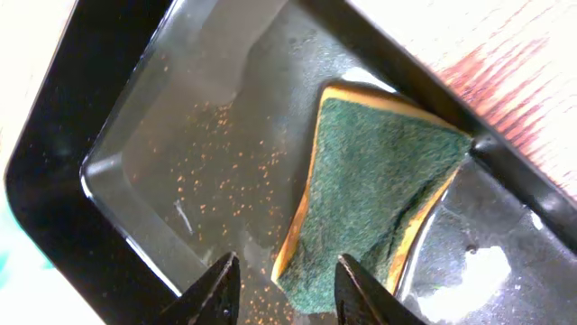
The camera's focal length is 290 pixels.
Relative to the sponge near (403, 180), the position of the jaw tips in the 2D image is lower.
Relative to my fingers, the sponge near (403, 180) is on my right.
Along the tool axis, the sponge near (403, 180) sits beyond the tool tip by 1.2 cm.
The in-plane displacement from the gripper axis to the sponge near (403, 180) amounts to 3.8 cm right and 2.6 cm up.
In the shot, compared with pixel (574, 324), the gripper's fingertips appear higher.
